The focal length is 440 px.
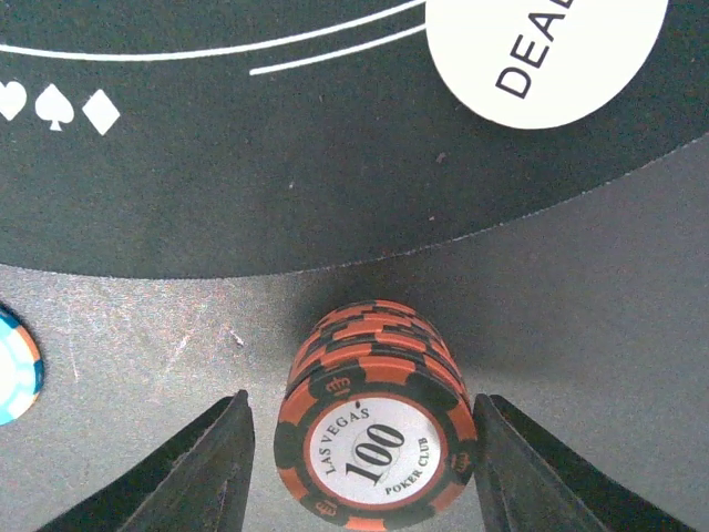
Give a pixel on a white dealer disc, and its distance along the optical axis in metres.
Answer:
(543, 54), 0.088 metres

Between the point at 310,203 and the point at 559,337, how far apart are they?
73 mm

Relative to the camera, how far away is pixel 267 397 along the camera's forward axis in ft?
0.393

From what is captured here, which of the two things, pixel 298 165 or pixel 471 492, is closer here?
pixel 298 165

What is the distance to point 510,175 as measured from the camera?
99 millimetres

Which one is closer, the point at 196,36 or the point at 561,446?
the point at 561,446

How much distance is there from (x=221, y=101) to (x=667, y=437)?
147mm

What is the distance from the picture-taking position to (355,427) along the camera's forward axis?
82mm

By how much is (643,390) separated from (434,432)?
0.238 ft

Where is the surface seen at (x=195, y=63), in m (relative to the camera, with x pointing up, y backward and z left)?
(0.044, -0.094, 0.034)

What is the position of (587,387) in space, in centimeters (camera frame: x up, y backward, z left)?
(-3.2, -11.6, -6.4)

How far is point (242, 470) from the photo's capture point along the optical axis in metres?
0.087

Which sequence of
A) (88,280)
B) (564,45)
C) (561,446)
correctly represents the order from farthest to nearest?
(88,280)
(564,45)
(561,446)

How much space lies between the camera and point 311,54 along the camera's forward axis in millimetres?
92

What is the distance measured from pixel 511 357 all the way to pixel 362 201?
5.7 centimetres

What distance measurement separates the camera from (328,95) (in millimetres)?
95

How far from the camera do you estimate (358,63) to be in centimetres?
9.3

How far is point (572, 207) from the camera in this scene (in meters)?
0.102
